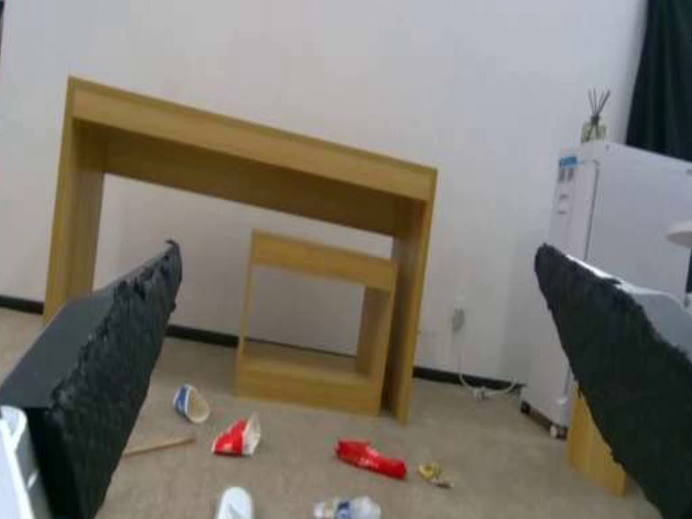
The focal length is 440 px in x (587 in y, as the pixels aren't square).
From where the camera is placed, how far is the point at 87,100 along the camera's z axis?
1419 mm

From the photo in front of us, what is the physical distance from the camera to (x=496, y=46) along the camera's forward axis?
2.386 m

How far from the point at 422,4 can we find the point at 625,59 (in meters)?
1.246

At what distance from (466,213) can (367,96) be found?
712 millimetres

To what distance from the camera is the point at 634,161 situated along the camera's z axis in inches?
75.14

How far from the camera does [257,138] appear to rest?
1548 mm

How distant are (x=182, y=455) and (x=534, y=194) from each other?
210.6 cm

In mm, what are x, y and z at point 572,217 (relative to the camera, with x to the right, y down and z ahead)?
(1008, -140, 1984)

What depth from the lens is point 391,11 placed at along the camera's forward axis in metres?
2.254

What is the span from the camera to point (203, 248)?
2119 mm

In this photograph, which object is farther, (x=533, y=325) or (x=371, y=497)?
(x=533, y=325)

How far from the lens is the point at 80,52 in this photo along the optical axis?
196.2 centimetres

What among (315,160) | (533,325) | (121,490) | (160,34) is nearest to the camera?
(121,490)

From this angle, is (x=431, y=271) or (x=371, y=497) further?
(x=431, y=271)

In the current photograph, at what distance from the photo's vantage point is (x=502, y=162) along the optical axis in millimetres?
2423

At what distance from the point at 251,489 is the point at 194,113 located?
38.03 inches

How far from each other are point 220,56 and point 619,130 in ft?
7.396

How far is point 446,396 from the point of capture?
2165 millimetres

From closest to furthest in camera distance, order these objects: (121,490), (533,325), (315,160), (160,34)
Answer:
(121,490) < (315,160) < (160,34) < (533,325)

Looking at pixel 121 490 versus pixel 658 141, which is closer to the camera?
pixel 121 490

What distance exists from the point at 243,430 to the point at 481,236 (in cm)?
163.9

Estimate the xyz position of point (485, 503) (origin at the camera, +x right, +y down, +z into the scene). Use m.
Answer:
(0.404, 0.532, 1.273)

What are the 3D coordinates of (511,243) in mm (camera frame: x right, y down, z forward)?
(915, -65, 2455)
